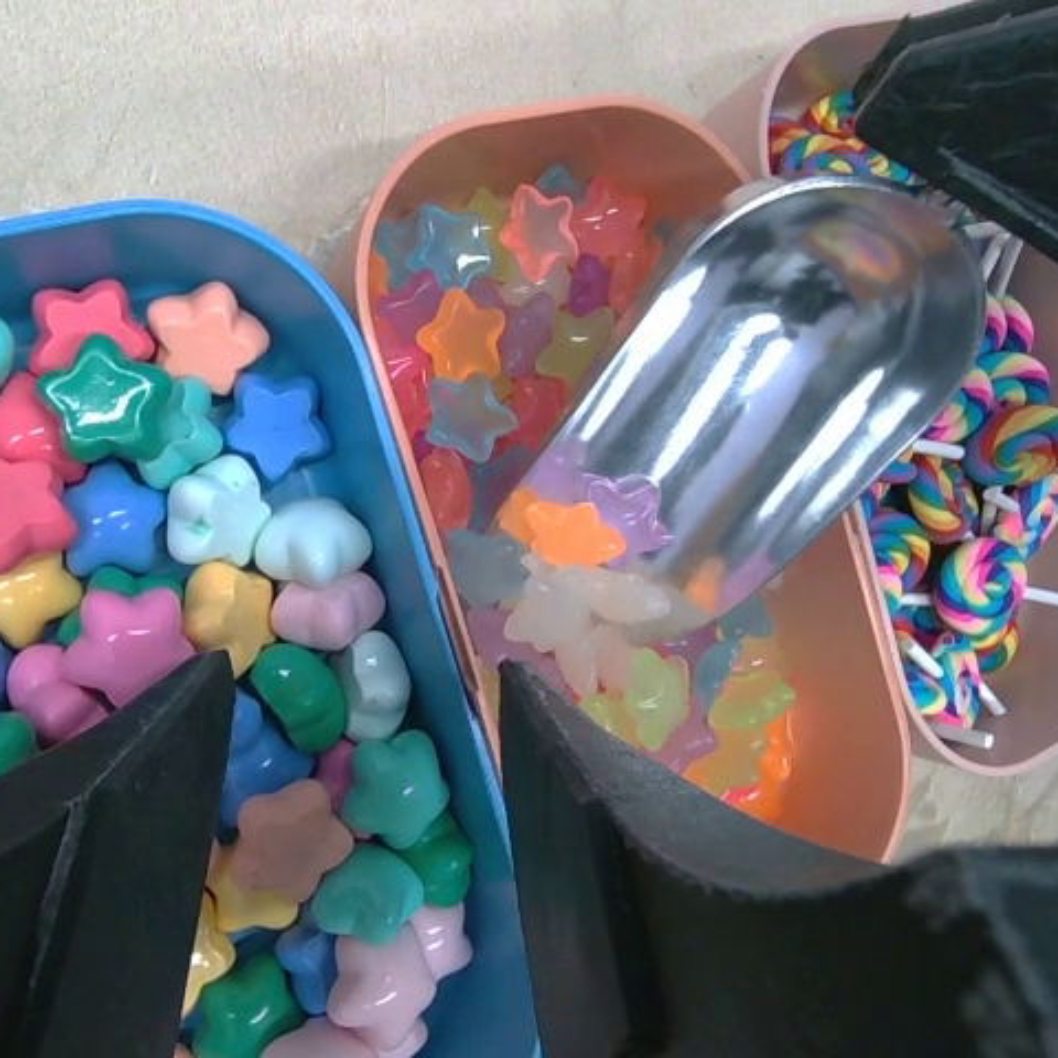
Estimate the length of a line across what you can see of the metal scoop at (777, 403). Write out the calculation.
Real span ≈ 5.5 cm
Endpoints: (654, 281), (863, 489)
Span in the image = sqrt((863 - 654)^2 + (489 - 281)^2) = 295 px
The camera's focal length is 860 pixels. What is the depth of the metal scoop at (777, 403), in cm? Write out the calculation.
Depth = focal length * real span / span in the image = 860 * 5.5 / 295 = 16.0 cm
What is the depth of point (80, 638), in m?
0.153
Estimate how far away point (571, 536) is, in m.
0.172
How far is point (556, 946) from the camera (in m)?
0.093
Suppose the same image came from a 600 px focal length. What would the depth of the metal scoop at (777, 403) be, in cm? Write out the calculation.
Depth = focal length * real span / span in the image = 600 * 5.5 / 295 = 11.2 cm
